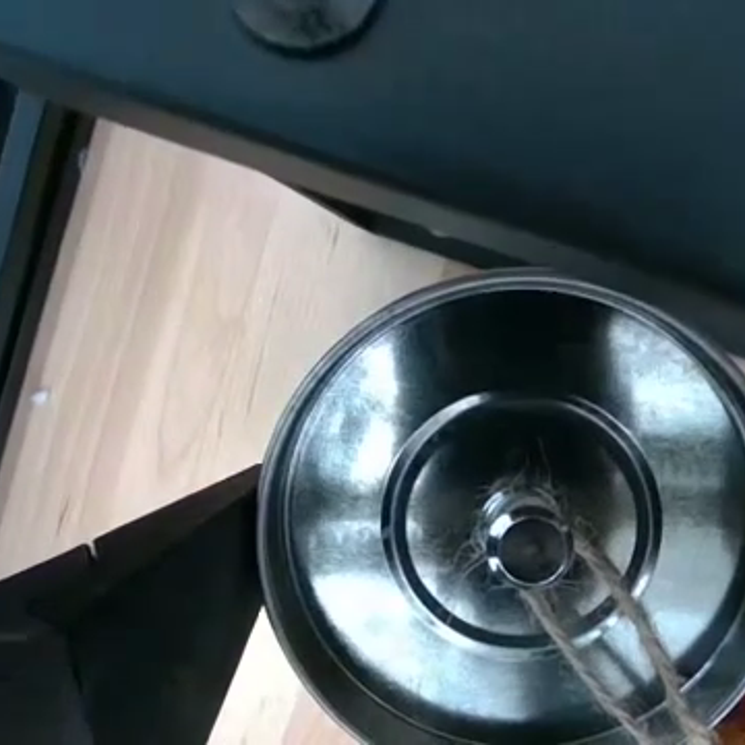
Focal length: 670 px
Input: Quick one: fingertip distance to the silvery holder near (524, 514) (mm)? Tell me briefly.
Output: 20 mm.
